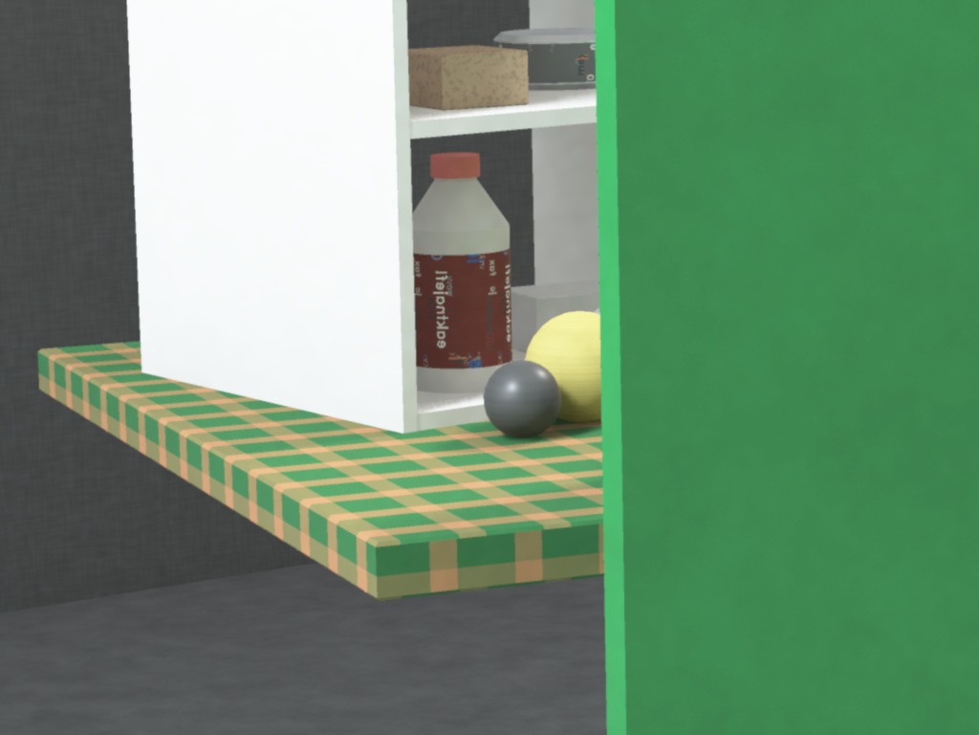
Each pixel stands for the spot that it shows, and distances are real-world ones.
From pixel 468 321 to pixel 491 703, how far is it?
2046 millimetres

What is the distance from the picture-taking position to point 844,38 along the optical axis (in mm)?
1325

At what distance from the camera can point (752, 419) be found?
52.54 inches

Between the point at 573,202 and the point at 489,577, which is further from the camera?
the point at 573,202

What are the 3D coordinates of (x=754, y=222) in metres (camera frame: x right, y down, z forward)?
(0.106, -0.058, 1.322)

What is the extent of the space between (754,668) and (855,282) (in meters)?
0.162

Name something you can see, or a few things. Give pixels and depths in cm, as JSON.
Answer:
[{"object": "box", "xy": [467, 77], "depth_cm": 198.7}]

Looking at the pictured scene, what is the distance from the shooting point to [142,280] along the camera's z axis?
2166 mm

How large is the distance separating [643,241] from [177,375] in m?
0.880

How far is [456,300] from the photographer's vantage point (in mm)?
2001

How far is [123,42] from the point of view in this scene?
14.845 ft

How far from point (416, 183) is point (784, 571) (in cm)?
348.5

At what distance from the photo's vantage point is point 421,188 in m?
4.815

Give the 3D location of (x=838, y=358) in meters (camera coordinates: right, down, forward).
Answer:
(0.142, -0.004, 1.345)

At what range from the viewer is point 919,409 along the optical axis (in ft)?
4.468

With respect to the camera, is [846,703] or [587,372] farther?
[587,372]

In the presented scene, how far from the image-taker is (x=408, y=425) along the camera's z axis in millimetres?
1940

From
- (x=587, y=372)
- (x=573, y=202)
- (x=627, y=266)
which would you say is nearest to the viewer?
(x=627, y=266)
